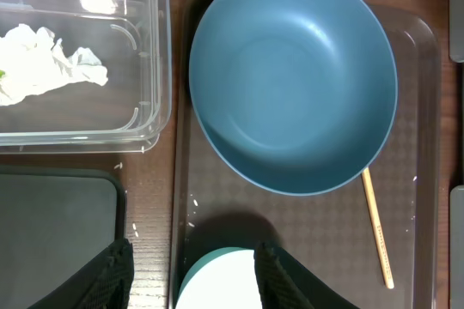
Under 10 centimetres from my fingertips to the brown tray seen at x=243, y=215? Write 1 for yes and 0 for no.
0

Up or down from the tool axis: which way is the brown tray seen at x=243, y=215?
down

